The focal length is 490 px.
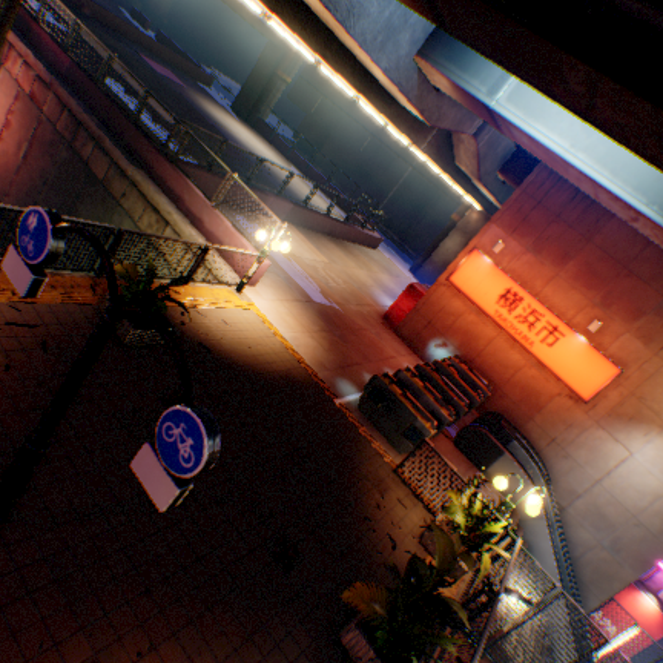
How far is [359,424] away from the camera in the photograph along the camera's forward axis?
12.5 meters

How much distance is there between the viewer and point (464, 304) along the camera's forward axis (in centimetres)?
1955

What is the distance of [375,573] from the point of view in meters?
8.63

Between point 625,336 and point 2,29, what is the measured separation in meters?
18.5

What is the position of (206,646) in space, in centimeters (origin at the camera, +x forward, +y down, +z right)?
(579, 373, -148)

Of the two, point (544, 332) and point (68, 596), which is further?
point (544, 332)

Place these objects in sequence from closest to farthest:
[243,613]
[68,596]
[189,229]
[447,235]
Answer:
1. [68,596]
2. [243,613]
3. [189,229]
4. [447,235]

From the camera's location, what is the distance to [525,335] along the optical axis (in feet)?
60.1

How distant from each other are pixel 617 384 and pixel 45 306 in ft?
56.9

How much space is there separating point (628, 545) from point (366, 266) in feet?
56.8

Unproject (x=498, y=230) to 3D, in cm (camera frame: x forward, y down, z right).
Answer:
(1889, -385, 636)

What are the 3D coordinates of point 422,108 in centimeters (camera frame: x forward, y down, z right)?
(1437, -653, 266)

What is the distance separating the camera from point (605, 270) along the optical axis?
56.5 ft

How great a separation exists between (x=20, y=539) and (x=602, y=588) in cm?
1897

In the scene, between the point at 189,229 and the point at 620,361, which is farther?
the point at 620,361

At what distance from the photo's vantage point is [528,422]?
60.8 ft

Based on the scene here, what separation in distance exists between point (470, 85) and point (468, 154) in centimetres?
863

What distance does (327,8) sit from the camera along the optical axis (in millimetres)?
9548

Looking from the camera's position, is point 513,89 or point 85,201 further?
point 85,201

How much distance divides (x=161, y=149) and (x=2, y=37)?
895cm

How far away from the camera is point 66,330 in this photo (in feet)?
27.6

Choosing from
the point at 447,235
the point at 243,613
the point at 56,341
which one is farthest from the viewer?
the point at 447,235

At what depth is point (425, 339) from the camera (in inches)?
800
